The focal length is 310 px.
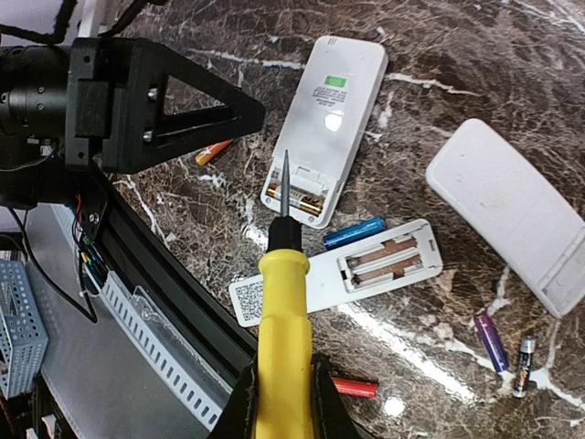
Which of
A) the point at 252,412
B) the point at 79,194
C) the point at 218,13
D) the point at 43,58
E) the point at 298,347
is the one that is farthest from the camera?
the point at 79,194

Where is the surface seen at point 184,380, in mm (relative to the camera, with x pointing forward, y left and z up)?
(273, 99, -160)

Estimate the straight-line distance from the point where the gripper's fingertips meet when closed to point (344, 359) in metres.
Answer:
0.131

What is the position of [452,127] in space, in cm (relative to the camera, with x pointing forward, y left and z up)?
(18.0, -11.1, 6.1)

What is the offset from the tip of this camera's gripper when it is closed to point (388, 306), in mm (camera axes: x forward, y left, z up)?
(102, -69, -6)

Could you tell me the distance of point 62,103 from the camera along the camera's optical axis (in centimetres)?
12.5

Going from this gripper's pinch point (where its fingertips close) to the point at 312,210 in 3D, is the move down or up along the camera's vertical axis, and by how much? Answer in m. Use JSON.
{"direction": "up", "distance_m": 0.058}

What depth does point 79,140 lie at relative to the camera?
12.1 centimetres

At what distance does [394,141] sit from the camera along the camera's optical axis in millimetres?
198

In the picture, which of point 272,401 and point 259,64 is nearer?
point 272,401

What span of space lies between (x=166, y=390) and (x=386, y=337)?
238 millimetres

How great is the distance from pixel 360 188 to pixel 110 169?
0.155 m

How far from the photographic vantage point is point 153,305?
11.48 inches

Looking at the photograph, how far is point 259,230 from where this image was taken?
0.795 ft

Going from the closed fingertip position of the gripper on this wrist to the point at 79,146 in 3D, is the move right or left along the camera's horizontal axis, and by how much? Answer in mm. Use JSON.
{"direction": "left", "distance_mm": 95}

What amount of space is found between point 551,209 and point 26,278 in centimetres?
76.7

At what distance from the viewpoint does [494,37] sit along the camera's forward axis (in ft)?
0.534

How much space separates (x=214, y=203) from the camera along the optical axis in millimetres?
264

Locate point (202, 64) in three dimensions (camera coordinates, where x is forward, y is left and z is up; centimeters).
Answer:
(28.0, 8.2, 15.5)

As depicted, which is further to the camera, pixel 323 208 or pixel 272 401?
pixel 323 208

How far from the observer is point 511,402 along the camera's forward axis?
150 mm

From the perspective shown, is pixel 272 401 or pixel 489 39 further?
pixel 489 39

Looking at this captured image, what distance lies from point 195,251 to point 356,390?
17.7 centimetres

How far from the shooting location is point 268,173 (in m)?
0.223

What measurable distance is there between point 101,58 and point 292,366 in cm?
14.6

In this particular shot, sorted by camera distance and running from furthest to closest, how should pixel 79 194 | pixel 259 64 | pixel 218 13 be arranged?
pixel 79 194 > pixel 218 13 > pixel 259 64

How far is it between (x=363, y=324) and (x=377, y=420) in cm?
7.9
